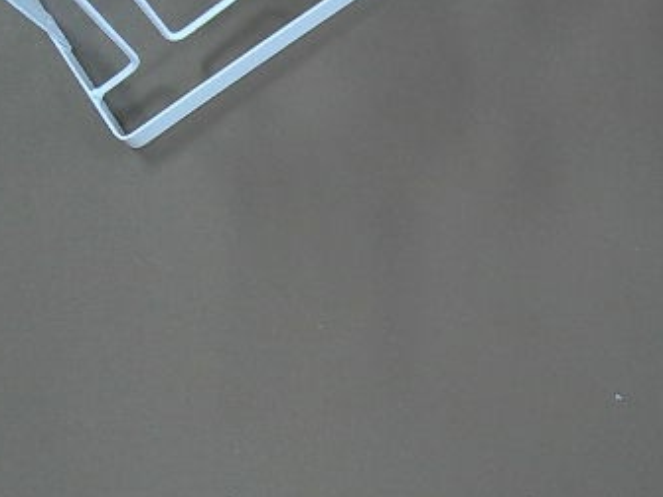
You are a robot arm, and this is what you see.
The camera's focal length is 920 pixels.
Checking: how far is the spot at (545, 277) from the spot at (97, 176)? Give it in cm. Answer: roughly 20cm
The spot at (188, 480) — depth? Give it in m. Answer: Somewhere near 0.39m.
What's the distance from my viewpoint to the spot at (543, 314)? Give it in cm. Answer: About 37cm.
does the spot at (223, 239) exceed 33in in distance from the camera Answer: No.
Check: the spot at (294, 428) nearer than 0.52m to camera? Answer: Yes.
